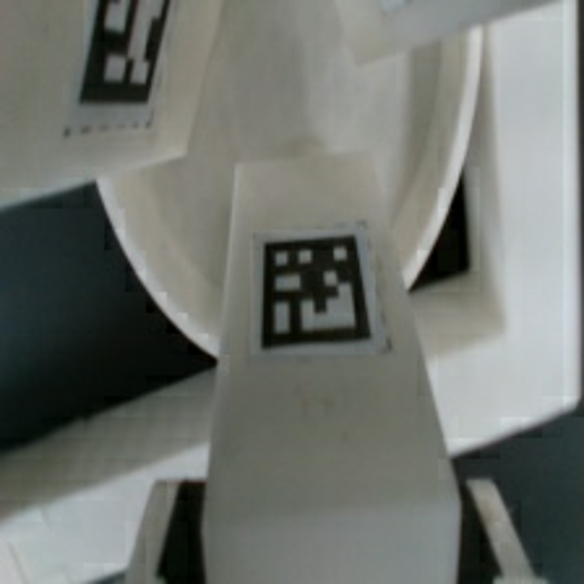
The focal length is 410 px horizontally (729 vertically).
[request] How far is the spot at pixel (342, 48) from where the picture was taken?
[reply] It's about 4.9 inches away.
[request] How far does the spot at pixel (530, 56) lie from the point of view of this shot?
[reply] That's 4.0 inches.
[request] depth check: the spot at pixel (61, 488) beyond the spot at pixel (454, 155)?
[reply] Yes.
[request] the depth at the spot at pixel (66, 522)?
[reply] Somewhere near 5.5 inches.
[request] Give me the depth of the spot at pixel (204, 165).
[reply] Close to 5.1 inches.
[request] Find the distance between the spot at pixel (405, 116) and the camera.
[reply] Roughly 5.0 inches from the viewpoint.
